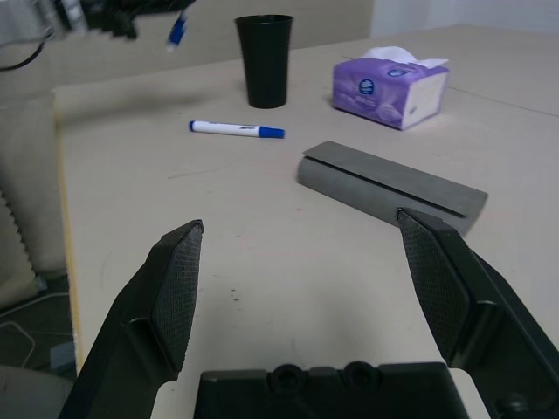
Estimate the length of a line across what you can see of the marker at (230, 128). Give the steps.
True size ~ 12.9 cm
Edge pixels: (189, 125), (284, 133)
Size in the image = sqrt((284 - 189)**2 + (133 - 125)**2) = 95 px
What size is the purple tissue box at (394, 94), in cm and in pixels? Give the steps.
True size ~ 14.8 cm
Edge pixels: (333, 87), (441, 100)
Size in the image = sqrt((441 - 333)**2 + (100 - 87)**2) = 109 px
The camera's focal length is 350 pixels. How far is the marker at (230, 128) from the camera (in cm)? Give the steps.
Depth = focal length * true size / size in the image = 350 * 12.9 / 95 = 47.5 cm
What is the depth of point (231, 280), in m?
0.246
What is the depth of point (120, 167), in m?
0.391
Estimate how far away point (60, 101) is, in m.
0.595
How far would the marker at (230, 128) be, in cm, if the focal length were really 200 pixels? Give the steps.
Depth = focal length * true size / size in the image = 200 * 12.9 / 95 = 27.2 cm
